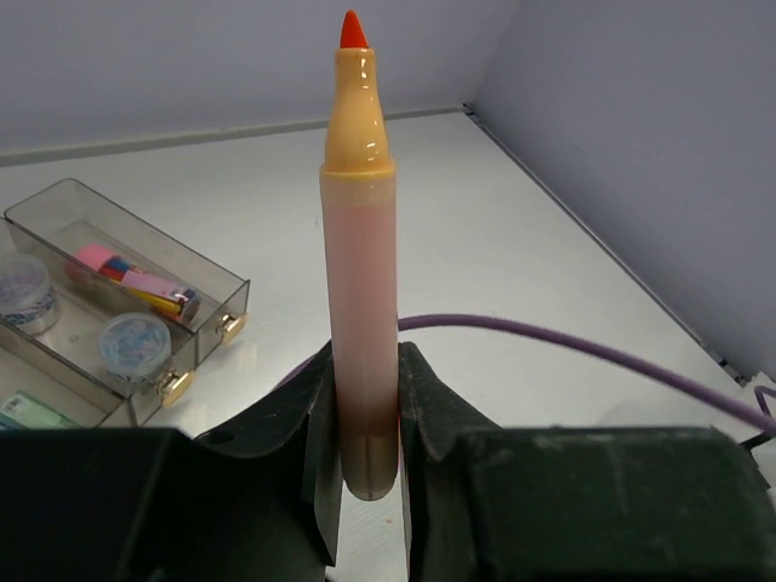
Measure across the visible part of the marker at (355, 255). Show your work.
Physical size ≈ 1.3 cm
Endpoints: (327, 256), (396, 254)
Size in the image = √((396 - 327)² + (256 - 254)²) = 69 px
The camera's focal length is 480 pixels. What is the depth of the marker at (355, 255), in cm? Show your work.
Distance = focal length × physical size / size in the image = 480 × 1.3 / 69 = 9.0 cm
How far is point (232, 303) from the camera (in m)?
0.466
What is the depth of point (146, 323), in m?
0.428
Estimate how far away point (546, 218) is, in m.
0.815
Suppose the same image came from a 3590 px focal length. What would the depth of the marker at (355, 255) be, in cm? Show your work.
Distance = focal length × physical size / size in the image = 3590 × 1.3 / 69 = 67.6 cm
